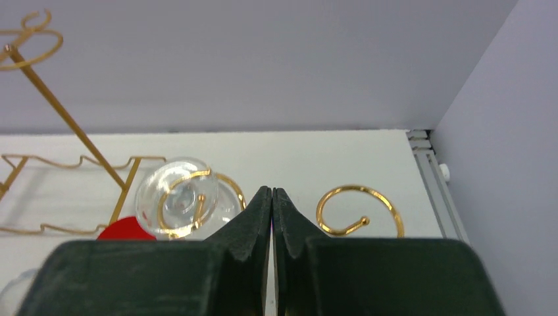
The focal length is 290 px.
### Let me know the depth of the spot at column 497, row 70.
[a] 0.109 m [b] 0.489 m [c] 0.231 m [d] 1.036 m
b

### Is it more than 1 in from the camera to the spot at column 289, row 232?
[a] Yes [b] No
a

